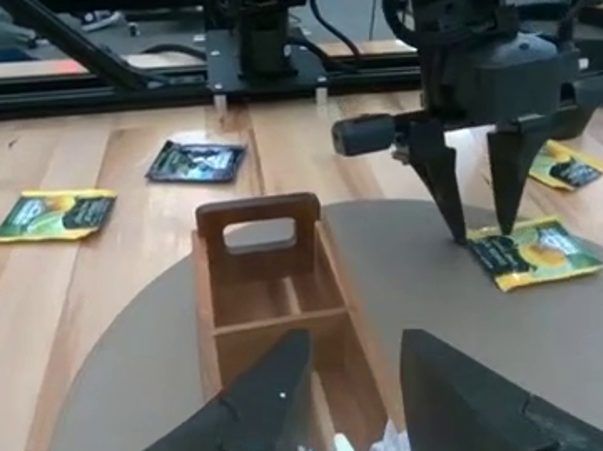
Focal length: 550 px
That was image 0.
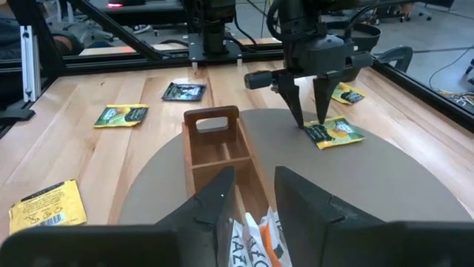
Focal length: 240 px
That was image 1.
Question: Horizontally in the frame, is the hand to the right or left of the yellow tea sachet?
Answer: right

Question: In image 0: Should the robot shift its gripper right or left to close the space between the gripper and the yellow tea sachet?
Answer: left

